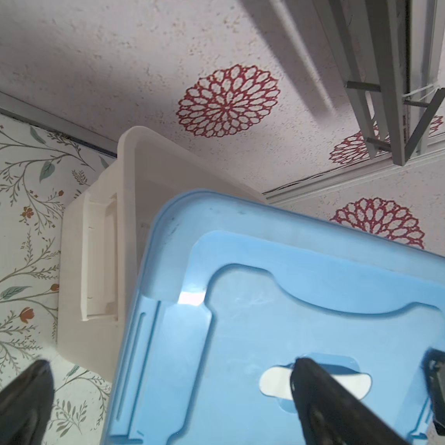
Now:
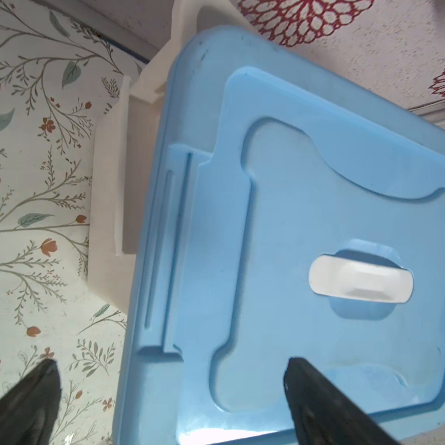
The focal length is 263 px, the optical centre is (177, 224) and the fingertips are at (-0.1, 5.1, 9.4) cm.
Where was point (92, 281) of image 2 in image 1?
[62, 342]
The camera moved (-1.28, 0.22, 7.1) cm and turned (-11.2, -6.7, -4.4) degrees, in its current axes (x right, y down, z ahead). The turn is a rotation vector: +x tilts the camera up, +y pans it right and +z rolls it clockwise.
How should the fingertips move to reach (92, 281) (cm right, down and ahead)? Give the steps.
Match in image 1: (62, 342)
Lens distortion: small
With the camera's turn undone = (62, 342) rotated by (11.2, 6.7, 4.4) degrees = (97, 274)
Parallax in y = 274 − 281 = -7 px, too small to triangulate
Depth ≈ 27.5 cm
Right of the camera ≈ -8.8 cm
Down from the camera ≈ 5.6 cm
From the fingertips = (right, down, depth) − fingertips = (-8.8, 5.6, 27.5) − (-0.1, 5.1, 9.4) = (-8.7, 0.5, 18.1) cm
Between the fingers? no
